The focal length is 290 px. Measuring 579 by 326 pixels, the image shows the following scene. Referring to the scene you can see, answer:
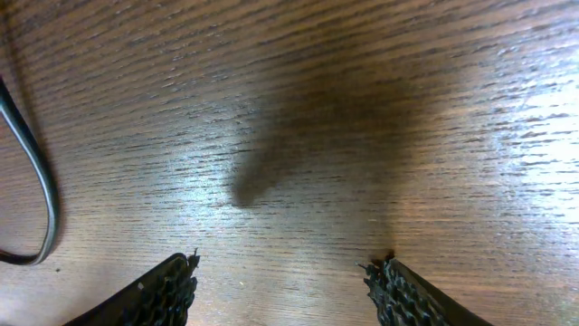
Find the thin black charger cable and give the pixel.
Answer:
(49, 196)

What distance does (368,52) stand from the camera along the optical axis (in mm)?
64

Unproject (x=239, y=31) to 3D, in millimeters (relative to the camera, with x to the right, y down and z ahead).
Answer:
(-11, -31, 70)

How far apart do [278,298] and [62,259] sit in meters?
0.142

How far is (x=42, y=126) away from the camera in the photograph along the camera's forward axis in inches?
4.36

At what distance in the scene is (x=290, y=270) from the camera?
11.9 centimetres

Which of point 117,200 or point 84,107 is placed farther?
point 117,200

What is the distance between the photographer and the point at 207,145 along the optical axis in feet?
0.307

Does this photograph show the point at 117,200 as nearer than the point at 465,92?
No

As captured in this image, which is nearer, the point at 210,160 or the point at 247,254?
the point at 210,160

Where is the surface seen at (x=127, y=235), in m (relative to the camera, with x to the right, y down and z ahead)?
(-0.077, 0.035, 0.140)

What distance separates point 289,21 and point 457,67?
1.47 inches

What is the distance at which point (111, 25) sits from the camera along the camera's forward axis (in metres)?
0.078

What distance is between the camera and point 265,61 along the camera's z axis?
7.2 centimetres

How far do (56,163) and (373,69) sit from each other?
0.131 metres

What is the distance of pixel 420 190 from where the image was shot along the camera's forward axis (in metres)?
0.081

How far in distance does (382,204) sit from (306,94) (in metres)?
0.040

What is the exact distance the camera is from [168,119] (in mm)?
92
